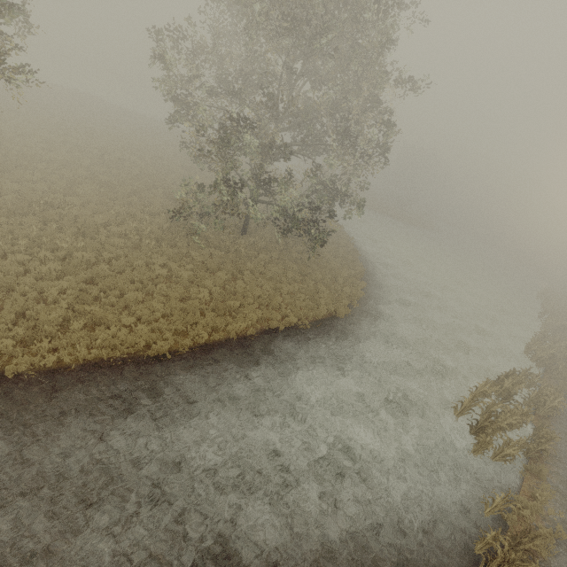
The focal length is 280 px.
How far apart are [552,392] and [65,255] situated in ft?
87.2

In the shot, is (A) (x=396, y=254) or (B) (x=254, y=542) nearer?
(B) (x=254, y=542)

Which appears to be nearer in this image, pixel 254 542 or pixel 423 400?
pixel 254 542

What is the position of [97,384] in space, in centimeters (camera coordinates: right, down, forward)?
(-588, 319, 898)

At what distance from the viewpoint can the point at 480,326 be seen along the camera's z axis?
2484 cm

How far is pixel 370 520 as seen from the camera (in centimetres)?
866

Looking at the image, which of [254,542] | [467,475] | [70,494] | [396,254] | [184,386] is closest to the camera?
[70,494]

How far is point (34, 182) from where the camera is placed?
16.7 m

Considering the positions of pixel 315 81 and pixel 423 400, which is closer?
pixel 423 400

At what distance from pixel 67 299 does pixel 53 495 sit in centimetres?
655

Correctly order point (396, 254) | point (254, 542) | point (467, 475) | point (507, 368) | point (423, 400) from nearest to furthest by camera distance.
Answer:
point (254, 542)
point (467, 475)
point (423, 400)
point (507, 368)
point (396, 254)

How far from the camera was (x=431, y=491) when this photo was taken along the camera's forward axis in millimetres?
10180

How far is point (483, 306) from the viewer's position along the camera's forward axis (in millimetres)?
29844

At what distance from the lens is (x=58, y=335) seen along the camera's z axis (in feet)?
32.2

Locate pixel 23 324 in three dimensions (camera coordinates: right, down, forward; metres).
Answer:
(-8.65, 1.37, 9.43)

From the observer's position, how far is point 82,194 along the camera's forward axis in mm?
17531

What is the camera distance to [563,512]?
1066 centimetres

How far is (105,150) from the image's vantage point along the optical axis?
81.4 feet

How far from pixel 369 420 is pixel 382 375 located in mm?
3182

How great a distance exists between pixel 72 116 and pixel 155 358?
110ft

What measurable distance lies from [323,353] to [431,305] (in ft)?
49.5

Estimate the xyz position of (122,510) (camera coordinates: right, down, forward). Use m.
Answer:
(-3.88, 5.49, 6.84)

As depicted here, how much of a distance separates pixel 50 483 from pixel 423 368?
16750 mm
